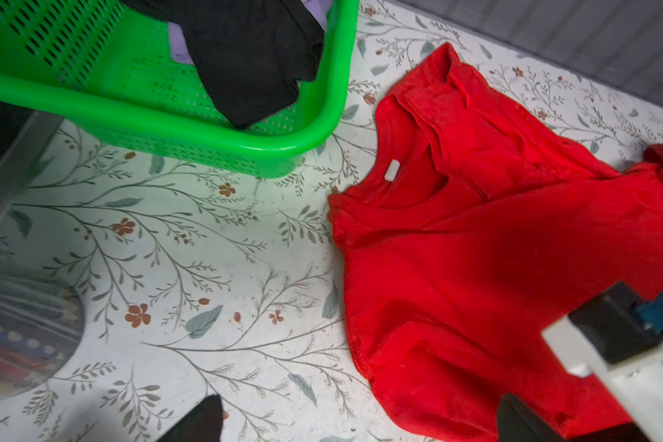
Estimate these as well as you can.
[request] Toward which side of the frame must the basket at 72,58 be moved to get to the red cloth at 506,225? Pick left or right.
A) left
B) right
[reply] B
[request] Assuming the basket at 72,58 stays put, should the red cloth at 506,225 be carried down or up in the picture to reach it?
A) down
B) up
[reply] B
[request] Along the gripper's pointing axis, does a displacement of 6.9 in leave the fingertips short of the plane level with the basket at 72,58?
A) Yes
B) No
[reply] A
